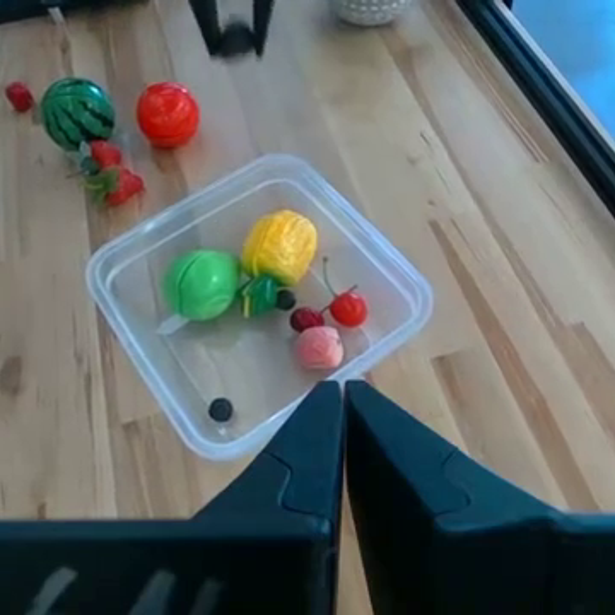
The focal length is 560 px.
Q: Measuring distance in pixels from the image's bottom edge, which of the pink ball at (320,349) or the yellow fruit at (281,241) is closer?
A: the pink ball
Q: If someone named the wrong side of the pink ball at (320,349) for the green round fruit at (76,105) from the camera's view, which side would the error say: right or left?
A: right
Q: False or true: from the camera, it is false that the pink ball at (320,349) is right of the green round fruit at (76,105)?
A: false
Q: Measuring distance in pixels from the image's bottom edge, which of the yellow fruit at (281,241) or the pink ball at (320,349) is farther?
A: the yellow fruit
